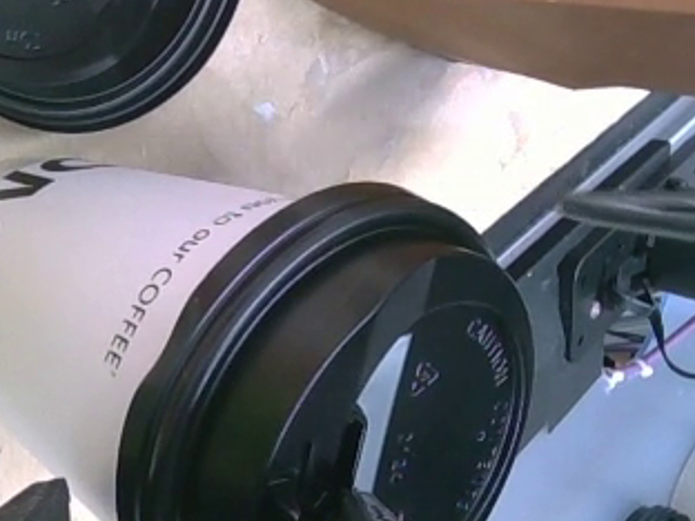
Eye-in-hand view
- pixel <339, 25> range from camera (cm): 29.4
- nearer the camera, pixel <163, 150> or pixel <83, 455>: pixel <83, 455>
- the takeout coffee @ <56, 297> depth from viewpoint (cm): 15.1
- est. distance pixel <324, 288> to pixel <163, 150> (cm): 13.3
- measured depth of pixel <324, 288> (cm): 13.1
